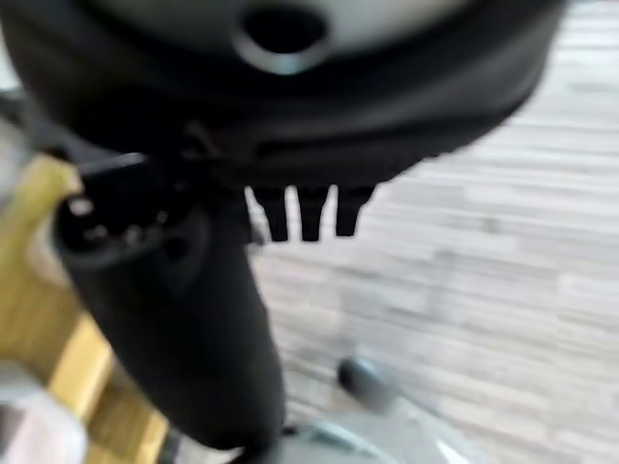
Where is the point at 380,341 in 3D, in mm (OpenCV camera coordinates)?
(130, 183, 532)

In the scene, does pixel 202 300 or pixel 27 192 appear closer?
pixel 202 300

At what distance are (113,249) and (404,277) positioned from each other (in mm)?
552

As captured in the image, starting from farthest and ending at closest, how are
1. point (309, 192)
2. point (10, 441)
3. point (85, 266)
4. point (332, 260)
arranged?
point (332, 260)
point (10, 441)
point (309, 192)
point (85, 266)

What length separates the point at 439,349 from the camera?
0.497 metres

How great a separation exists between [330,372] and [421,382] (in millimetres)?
159

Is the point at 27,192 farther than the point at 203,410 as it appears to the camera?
Yes

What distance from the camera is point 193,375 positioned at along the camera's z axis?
0.061 meters

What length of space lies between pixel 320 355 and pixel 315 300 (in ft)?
0.347

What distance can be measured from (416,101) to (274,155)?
2.4 cm

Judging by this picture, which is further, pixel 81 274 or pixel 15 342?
pixel 15 342

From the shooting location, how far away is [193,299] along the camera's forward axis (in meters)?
0.055

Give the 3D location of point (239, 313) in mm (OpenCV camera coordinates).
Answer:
(-15, 15, 62)

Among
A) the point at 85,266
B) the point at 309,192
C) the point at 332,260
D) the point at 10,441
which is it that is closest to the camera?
the point at 85,266

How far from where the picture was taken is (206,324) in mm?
58

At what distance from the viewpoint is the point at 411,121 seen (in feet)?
0.152

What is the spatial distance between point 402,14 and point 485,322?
555 mm

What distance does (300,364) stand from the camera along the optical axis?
0.572 m

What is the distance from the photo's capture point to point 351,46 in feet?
0.136

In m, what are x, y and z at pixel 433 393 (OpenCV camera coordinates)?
(0.203, 0.249, 0.478)

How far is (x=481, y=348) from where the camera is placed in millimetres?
478

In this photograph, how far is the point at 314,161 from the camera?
5.3 centimetres

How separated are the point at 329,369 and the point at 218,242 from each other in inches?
21.81
